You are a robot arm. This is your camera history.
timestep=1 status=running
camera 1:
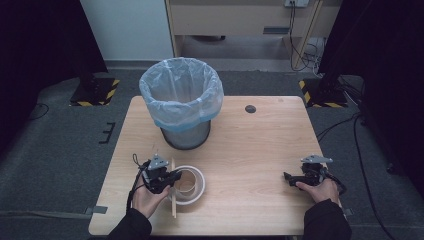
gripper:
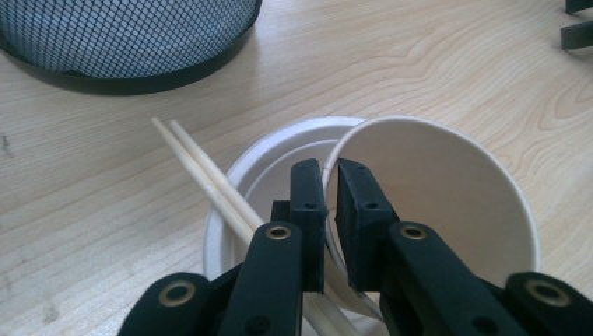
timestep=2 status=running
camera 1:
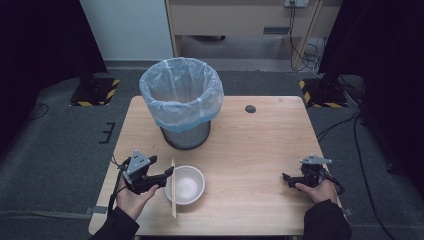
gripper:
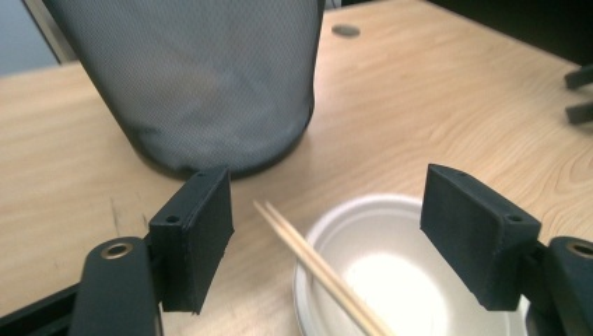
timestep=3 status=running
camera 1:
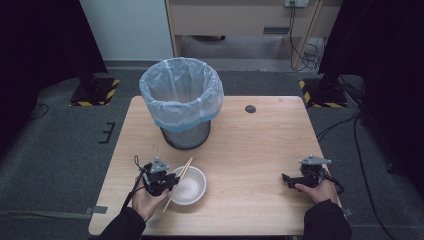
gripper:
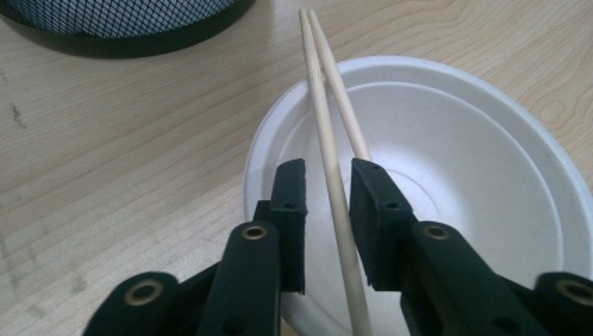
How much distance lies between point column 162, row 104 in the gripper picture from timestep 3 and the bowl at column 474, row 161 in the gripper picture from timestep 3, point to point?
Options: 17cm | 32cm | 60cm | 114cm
17cm
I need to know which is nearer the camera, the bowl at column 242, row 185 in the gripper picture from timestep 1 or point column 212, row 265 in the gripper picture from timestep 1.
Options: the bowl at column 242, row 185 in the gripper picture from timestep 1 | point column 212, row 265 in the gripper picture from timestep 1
point column 212, row 265 in the gripper picture from timestep 1
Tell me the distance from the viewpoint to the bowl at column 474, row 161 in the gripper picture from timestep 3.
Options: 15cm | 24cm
15cm
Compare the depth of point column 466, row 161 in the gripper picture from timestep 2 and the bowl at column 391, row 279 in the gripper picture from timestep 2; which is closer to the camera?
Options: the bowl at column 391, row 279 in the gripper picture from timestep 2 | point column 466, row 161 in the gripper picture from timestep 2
the bowl at column 391, row 279 in the gripper picture from timestep 2
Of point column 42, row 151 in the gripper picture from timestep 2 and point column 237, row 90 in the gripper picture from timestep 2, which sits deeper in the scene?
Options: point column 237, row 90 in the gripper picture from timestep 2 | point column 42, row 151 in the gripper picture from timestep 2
point column 42, row 151 in the gripper picture from timestep 2
